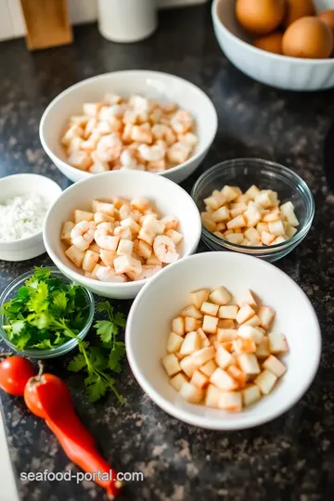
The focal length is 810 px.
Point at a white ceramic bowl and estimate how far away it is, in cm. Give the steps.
Location: (237, 282)
Edge pixels: (127, 325), (320, 343)
Size in pixels = sqrt((320 - 127)^2 + (343 - 325)^2) = 194 px
Physical size: about 15.6 cm
Distance = focal length * physical size / size in pixels = 810 * 15.6 / 194 = 65.1 cm
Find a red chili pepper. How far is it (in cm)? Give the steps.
Location: (69, 427)
Edge pixels: (33, 378), (116, 494)
Size in pixels = sqrt((116 - 33)^2 + (494 - 378)^2) = 143 px
Physical size: about 11.1 cm
Distance = focal length * physical size / size in pixels = 810 * 11.1 / 143 = 62.9 cm
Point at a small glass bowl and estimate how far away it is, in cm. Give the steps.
Location: (263, 182)
Edge pixels: (199, 178), (312, 220)
Size in pixels = sqrt((312 - 199)^2 + (220 - 178)^2) = 121 px
Physical size: about 11.8 cm
Distance = focal length * physical size / size in pixels = 810 * 11.8 / 121 = 79.0 cm
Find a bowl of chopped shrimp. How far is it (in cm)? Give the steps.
Location: (129, 126)
Edge pixels: (40, 130), (216, 121)
Size in pixels = sqrt((216 - 40)^2 + (130 - 121)^2) = 176 px
Physical size: about 17.6 cm
Distance = focal length * physical size / size in pixels = 810 * 17.6 / 176 = 81.0 cm
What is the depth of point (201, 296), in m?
0.68
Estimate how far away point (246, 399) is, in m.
0.62
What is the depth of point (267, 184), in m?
0.80
